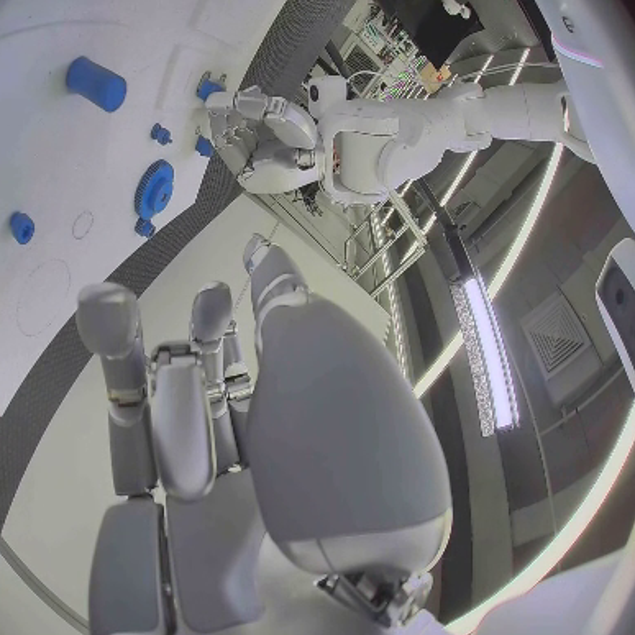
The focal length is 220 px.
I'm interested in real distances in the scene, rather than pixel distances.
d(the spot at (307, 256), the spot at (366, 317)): 457 millimetres.
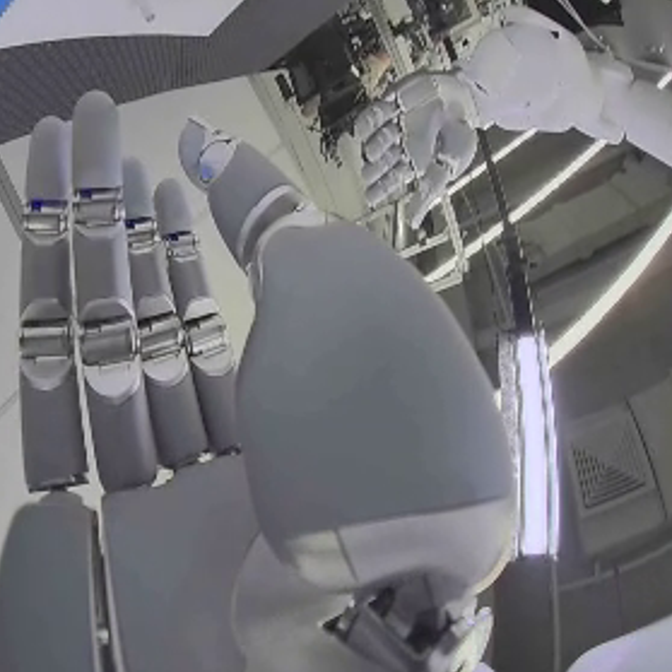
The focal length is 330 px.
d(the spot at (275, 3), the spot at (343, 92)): 1510 millimetres.
